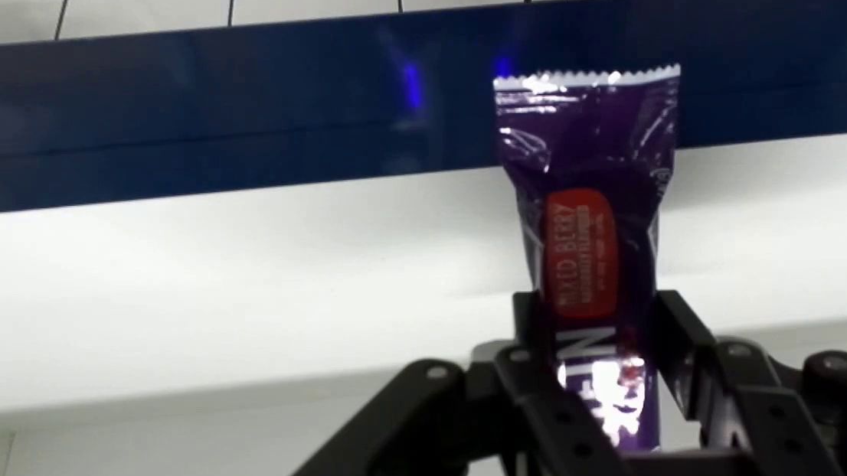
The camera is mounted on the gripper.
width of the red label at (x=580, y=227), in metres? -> 0.019
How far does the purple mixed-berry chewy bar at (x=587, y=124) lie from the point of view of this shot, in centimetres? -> 14.1
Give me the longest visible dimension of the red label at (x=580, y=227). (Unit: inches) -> 1.4
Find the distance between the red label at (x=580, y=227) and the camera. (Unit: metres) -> 0.147
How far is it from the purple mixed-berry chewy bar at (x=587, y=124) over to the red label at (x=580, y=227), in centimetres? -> 2.6
